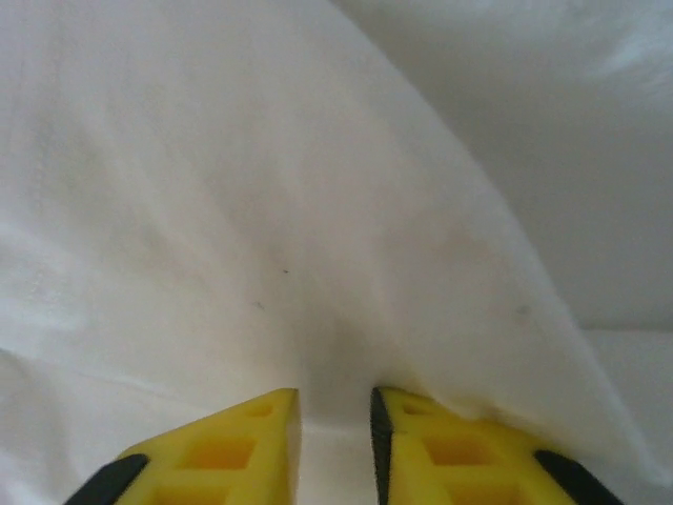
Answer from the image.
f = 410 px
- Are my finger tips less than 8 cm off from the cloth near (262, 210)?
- yes
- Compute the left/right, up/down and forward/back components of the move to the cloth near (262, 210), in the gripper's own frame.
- left by 1.5 cm, up by 4.5 cm, forward by 0.8 cm
